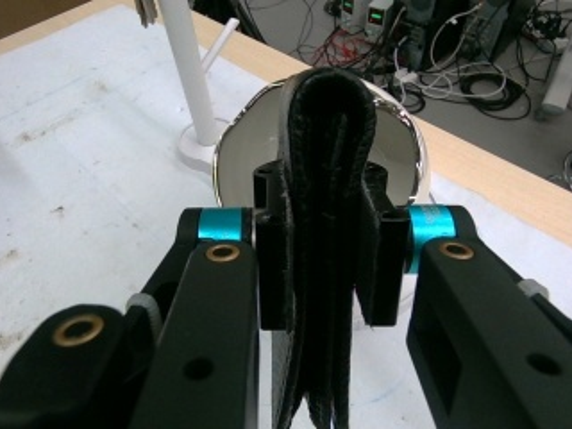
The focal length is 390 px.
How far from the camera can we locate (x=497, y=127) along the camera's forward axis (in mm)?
1296

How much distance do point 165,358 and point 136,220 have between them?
0.293 meters

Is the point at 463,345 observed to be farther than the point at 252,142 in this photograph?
No

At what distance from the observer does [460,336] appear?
0.062 metres

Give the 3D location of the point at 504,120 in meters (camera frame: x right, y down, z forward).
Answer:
(0.746, -0.320, 1.316)

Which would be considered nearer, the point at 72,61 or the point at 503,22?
the point at 72,61

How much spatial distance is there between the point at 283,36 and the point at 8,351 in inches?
67.81

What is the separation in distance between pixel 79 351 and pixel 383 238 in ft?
0.198

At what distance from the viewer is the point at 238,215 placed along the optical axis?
0.312 feet

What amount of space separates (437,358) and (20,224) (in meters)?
0.361

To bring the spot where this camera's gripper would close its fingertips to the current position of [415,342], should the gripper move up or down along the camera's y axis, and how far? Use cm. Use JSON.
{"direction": "down", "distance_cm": 2.1}

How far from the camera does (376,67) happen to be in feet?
4.885

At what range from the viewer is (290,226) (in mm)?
89

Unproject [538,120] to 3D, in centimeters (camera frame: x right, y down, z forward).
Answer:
(85.6, -31.8, 130.6)

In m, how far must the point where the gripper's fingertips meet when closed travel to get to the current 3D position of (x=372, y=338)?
0.170

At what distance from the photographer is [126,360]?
6.0 cm

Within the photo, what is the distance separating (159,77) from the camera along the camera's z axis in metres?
0.448

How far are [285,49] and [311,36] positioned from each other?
0.148m

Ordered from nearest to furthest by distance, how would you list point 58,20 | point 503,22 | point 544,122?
point 58,20, point 544,122, point 503,22

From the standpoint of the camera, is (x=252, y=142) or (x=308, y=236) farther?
(x=252, y=142)

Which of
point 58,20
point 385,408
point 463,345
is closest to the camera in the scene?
point 463,345

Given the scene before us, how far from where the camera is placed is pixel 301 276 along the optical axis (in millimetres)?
96

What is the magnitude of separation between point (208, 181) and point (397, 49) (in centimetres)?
137.5

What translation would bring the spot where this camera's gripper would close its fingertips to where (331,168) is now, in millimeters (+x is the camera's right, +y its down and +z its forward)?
(2, -17, -18)

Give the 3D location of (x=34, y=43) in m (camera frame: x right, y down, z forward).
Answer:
(-0.332, -0.226, 0.509)

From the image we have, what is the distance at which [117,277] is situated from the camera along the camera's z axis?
29.3 cm

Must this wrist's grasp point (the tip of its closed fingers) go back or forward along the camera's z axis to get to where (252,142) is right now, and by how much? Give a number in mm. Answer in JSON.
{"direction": "forward", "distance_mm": 150}
